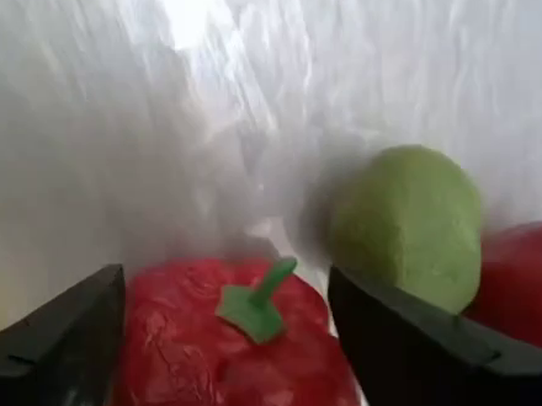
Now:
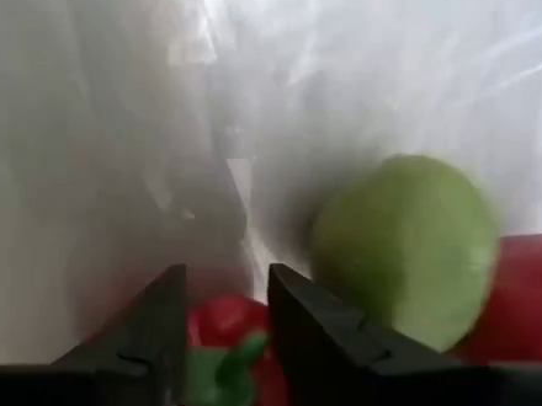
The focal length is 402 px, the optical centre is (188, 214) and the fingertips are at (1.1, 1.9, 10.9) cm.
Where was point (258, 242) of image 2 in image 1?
[285, 240]
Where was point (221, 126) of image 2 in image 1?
[242, 128]
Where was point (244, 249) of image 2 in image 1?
[270, 239]
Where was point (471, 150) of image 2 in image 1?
[464, 154]
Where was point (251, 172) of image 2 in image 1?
[274, 169]
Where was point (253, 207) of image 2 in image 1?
[278, 203]
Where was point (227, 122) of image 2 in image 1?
[248, 128]
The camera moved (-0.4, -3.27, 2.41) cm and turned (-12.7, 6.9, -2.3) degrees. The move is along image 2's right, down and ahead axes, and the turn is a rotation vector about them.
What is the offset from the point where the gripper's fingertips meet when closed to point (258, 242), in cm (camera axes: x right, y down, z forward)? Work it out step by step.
In image 1: (285, 240)
Lens distortion: small
With the camera's turn undone = (285, 240) rotated by (12.7, -6.9, 2.3) degrees = (236, 154)
Parallax in y = 154 − 242 = -88 px
Pixels from centre = 154 − 214 = -60 px
Depth = (focal length × move down − pixels from centre × move ahead) ÷ parallax = (402 × (-3.27) − (-60) × 2.41) ÷ (-88) = (-1314.54 − (-144.6)) ÷ (-88) = -1169.94 ÷ (-88) = 13.3 cm
Right of the camera = (x − centre x) × depth ÷ focal length = (258 − 188) × 13.3 ÷ 402 = 2.3 cm
Down from the camera = (y − centre y) × depth ÷ focal length = (242 − 214) × 13.3 ÷ 402 = 0.9 cm
Offset = (right, down, depth) − fingertips = (2.3, 0.9, 13.3) − (1.1, 1.9, 10.9) = (1.2, -1.0, 2.4) cm
Would closing now pinch that exact spot? no
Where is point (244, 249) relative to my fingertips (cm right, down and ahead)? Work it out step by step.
In image 1: (270, 239)
Lens distortion: small
With the camera's turn undone = (270, 239) rotated by (12.7, -6.9, 2.3) degrees = (222, 152)
Parallax in y = 152 − 249 = -97 px
Pixels from centre = 152 − 214 = -62 px
Depth = (focal length × move down − pixels from centre × move ahead) ÷ parallax = (402 × (-3.27) − (-62) × 2.41) ÷ (-97) = (-1314.54 − (-149.42)) ÷ (-97) = -1165.12 ÷ (-97) = 12.0 cm
Right of the camera = (x − centre x) × depth ÷ focal length = (244 − 188) × 12.0 ÷ 402 = 1.7 cm
Down from the camera = (y − centre y) × depth ÷ focal length = (249 − 214) × 12.0 ÷ 402 = 1.0 cm
Offset = (right, down, depth) − fingertips = (1.7, 1.0, 12.0) − (1.1, 1.9, 10.9) = (0.6, -0.9, 1.1) cm
Would closing now pinch that exact spot? maybe
